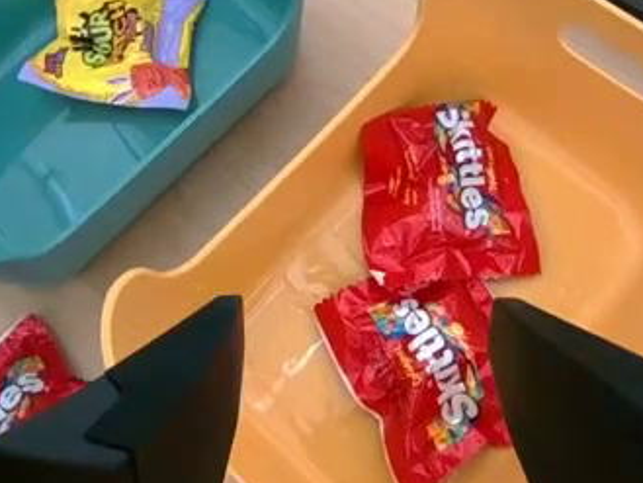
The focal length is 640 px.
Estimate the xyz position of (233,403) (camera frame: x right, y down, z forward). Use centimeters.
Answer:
(-1.3, 2.4, 9.5)

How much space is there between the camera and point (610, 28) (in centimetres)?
22.0

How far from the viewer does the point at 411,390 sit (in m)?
0.242

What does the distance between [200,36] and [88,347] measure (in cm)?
15.6

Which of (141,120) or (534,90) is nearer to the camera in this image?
(534,90)

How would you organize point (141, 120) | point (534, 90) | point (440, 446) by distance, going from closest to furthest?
point (440, 446) → point (534, 90) → point (141, 120)

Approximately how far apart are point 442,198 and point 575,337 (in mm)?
176

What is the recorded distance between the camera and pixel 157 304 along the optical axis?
0.215 m

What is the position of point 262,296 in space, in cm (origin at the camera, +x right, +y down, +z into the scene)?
(-2.5, 2.3, 26.8)

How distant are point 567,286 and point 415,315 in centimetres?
6.6

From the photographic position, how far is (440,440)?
240 millimetres

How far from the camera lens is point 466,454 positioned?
0.240 meters

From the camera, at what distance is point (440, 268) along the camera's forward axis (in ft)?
0.846

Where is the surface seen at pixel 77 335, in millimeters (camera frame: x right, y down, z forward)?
(-105, 40, 273)

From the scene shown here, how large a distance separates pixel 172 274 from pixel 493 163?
141mm

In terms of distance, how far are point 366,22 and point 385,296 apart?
0.464 feet

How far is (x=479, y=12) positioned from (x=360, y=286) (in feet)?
0.386

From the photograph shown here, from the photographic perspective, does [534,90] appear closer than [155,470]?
No

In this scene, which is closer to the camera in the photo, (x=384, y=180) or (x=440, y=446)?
(x=440, y=446)

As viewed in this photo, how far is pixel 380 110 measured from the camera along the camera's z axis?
25.9cm

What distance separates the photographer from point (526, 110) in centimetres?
27.4

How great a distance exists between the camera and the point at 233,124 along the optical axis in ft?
0.978

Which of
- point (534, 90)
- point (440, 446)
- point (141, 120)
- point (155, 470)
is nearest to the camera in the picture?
point (155, 470)
